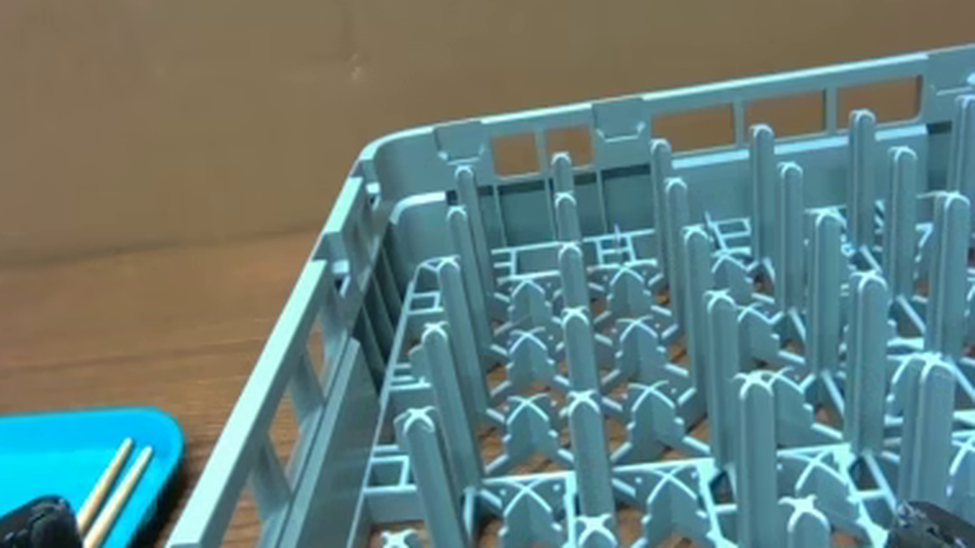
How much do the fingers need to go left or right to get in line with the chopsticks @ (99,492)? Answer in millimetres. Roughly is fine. 184 mm left.
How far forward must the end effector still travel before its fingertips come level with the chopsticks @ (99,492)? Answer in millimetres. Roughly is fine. 239 mm.
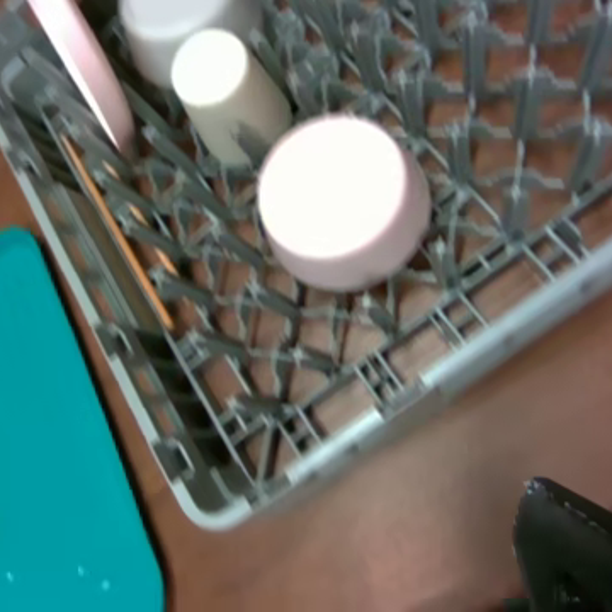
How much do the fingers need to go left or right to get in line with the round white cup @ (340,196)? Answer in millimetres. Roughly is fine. 55 mm right.
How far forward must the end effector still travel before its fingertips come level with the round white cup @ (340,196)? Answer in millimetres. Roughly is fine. 274 mm.
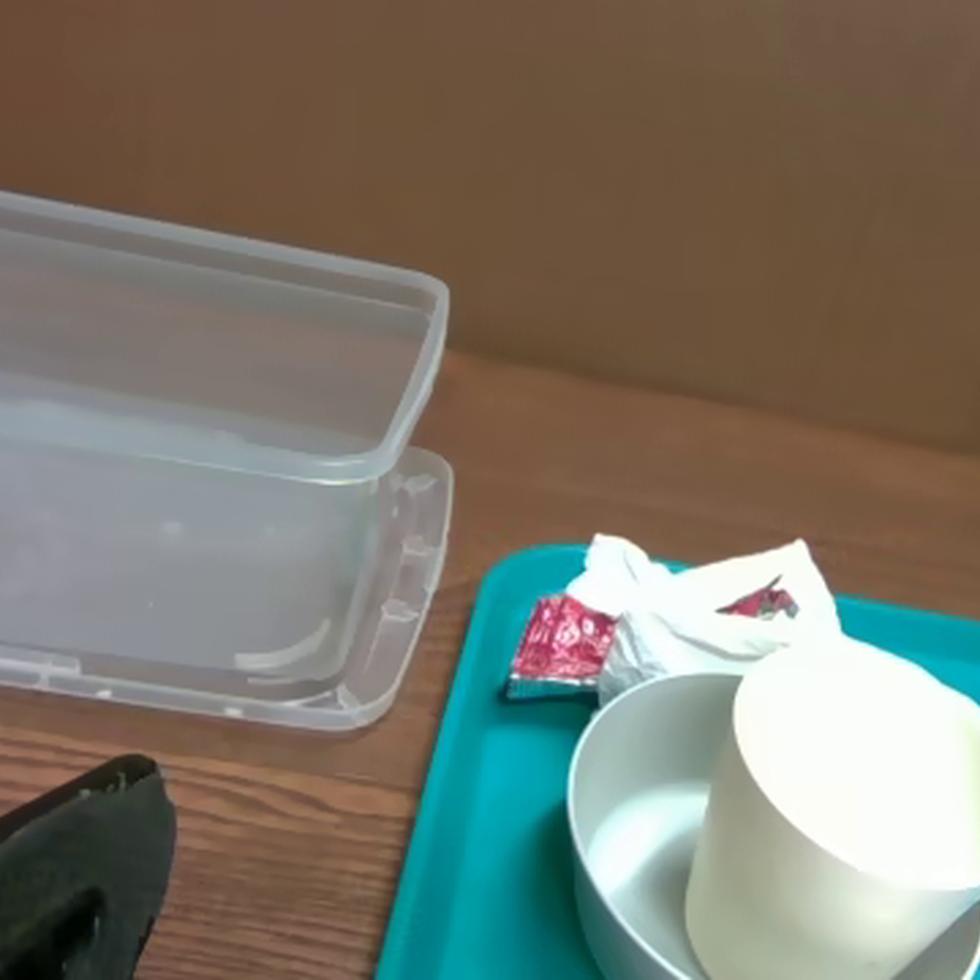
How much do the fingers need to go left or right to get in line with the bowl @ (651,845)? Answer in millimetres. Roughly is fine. 17 mm right.
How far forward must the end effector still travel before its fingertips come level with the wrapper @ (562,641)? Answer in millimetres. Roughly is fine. 200 mm.
